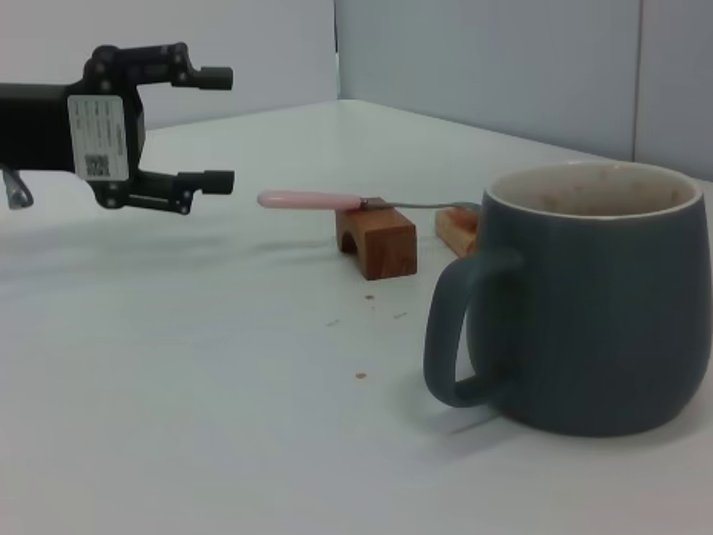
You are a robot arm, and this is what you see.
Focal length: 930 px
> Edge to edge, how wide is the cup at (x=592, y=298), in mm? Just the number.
105
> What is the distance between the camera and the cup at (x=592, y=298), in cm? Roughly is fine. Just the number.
33
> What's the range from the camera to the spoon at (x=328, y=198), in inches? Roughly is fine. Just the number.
21
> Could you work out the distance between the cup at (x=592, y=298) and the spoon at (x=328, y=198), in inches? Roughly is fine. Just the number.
9
